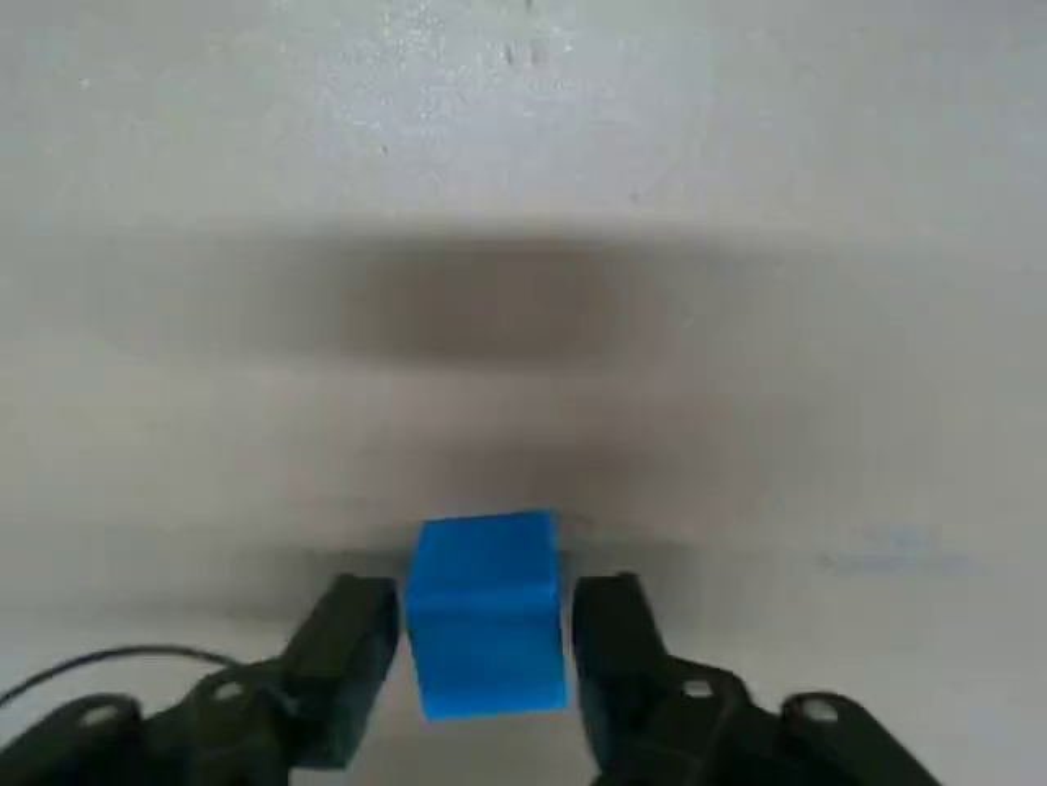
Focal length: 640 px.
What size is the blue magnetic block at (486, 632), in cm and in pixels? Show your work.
Real size ≈ 4.6 cm
Edge pixels: (476, 517), (493, 714)
Size in pixels = √((493 − 476)² + (714 − 517)²) = 198 px
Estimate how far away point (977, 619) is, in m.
0.183
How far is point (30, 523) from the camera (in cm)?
16.7
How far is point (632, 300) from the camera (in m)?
0.151
